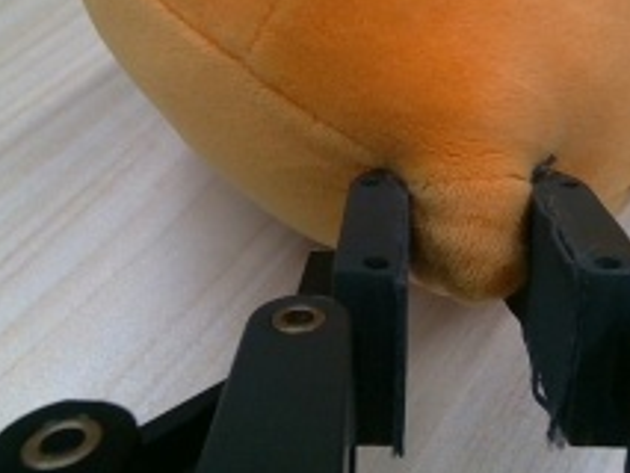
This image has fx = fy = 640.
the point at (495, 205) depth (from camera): 8.8 centimeters
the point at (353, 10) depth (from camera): 9.3 centimeters
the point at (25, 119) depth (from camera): 18.5 centimeters
